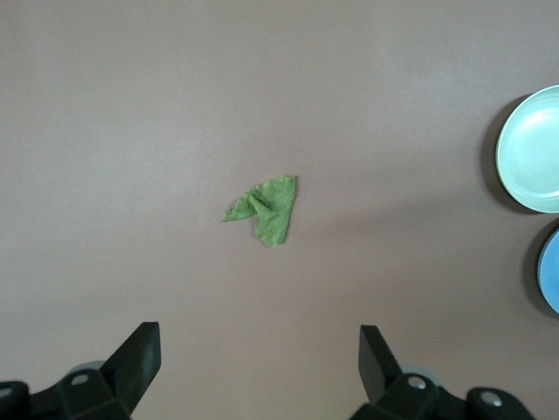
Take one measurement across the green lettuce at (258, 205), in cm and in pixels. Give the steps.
Actual size ≈ 8.8 cm
Edges: (237, 200), (291, 213)
Apparent size = √((291 − 237)² + (213 − 200)²) = 56 px
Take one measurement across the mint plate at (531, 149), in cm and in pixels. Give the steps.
Actual size ≈ 17.3 cm
Edges: (527, 97), (527, 207)
Apparent size = 207 − 97 = 110 px
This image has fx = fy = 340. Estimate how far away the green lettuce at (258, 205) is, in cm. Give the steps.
Depth = focal length × actual size ÷ apparent size = 340 × 8.8 ÷ 56 = 53.4 cm
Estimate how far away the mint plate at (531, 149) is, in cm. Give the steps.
Depth = focal length × actual size ÷ apparent size = 340 × 17.3 ÷ 110 = 53.5 cm
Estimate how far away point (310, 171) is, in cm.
55.0
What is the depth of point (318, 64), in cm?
52.5
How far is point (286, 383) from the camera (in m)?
0.603
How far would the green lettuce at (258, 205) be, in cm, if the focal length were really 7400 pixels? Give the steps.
Depth = focal length × actual size ÷ apparent size = 7400 × 8.8 ÷ 56 = 1162.9 cm
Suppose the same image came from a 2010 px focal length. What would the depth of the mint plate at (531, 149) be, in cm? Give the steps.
Depth = focal length × actual size ÷ apparent size = 2010 × 17.3 ÷ 110 = 316.1 cm
